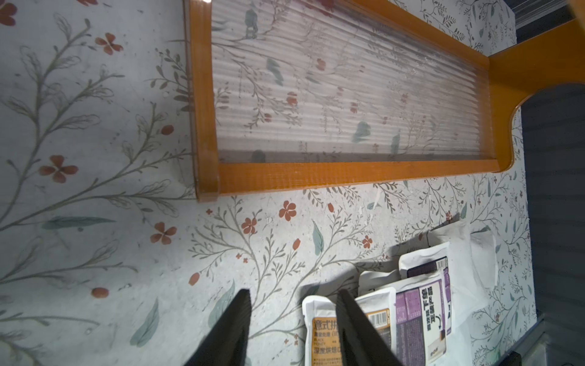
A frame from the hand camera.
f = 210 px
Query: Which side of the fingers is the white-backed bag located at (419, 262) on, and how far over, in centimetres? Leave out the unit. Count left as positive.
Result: -15.3
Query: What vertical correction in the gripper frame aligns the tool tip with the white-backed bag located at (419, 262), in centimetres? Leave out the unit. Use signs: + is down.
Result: 10.3
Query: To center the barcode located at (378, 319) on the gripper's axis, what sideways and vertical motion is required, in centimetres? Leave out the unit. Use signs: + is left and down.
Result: [-8.0, 10.2]
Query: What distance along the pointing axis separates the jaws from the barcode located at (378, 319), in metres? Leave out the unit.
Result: 0.053
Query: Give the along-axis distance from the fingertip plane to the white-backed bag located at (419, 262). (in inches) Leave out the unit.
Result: 4.6
